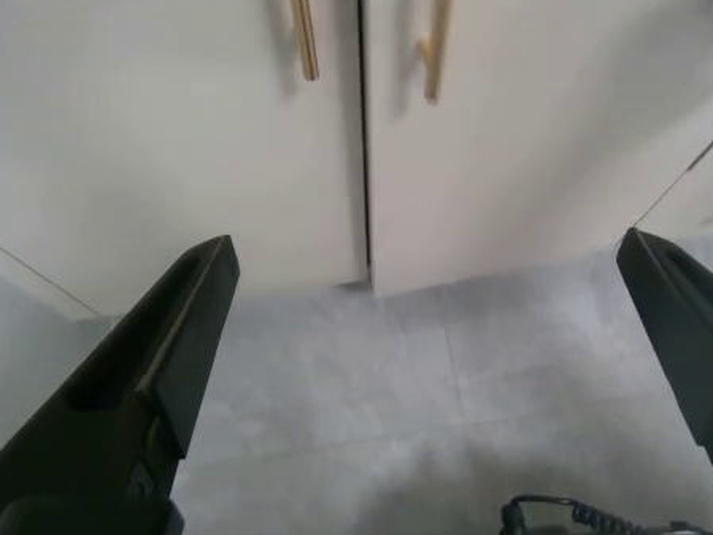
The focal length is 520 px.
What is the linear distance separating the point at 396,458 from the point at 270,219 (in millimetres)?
433

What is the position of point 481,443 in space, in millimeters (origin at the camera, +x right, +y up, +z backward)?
(195, -274, -792)

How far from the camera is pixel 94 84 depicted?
375mm

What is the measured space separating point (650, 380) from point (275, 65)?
0.78 m

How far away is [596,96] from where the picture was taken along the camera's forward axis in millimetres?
458

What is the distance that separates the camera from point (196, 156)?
0.46m

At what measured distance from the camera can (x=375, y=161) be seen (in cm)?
49.7

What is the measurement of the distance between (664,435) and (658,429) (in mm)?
13

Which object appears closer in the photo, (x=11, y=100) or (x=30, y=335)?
(x=11, y=100)

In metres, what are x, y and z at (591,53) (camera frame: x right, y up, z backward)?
(0.190, 0.174, -0.408)

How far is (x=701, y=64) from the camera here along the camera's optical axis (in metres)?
0.44

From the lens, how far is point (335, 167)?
0.50m

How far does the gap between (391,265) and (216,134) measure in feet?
1.14

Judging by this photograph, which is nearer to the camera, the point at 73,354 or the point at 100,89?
the point at 100,89

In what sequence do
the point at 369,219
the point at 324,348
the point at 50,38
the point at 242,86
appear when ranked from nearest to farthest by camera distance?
the point at 50,38, the point at 242,86, the point at 369,219, the point at 324,348

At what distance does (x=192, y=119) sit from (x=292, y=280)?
339mm

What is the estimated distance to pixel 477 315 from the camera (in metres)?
0.87

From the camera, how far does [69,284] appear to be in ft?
2.13

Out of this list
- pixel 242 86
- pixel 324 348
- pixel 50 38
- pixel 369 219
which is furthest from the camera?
pixel 324 348

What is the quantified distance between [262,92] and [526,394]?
640 mm

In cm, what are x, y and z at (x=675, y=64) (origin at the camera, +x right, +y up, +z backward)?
(27.8, 17.8, -43.3)

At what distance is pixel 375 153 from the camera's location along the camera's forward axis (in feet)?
1.59
